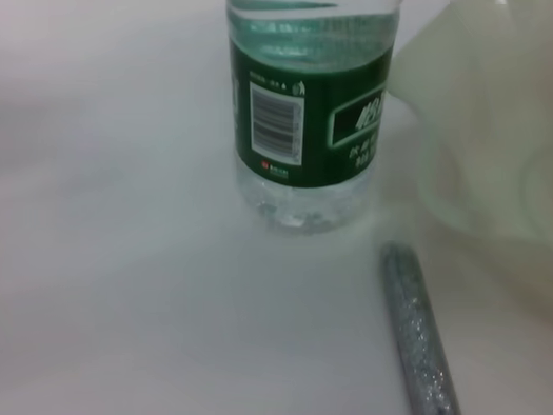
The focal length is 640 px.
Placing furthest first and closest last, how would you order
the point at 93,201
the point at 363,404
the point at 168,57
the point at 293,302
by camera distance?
the point at 168,57, the point at 93,201, the point at 293,302, the point at 363,404

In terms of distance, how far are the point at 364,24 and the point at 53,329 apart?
0.15 metres

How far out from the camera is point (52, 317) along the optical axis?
0.24 m

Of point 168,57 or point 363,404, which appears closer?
point 363,404

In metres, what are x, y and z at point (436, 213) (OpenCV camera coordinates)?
(0.068, 0.002, 0.270)

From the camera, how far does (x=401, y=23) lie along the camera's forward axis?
1.246 ft

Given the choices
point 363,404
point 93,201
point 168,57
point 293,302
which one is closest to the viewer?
point 363,404

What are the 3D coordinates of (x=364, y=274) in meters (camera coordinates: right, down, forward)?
(0.035, 0.026, 0.252)

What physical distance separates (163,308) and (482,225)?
134 mm

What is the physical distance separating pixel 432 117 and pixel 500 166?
5.7cm

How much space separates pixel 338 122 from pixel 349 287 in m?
0.07

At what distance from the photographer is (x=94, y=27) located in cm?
37.3

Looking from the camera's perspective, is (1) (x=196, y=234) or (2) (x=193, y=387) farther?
(1) (x=196, y=234)

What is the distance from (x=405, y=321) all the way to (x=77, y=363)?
0.12 metres

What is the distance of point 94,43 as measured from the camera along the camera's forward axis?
361 millimetres

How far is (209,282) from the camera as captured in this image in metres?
0.25

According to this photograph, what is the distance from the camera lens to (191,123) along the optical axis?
0.31m

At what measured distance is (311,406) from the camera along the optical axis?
21.4 centimetres

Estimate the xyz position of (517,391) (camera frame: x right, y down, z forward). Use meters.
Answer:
(0.082, 0.062, 0.219)

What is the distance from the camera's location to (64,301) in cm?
24.3

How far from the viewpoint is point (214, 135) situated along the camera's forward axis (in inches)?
12.13

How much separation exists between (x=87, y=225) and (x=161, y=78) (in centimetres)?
10.6

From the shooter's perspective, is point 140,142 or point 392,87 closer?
point 392,87
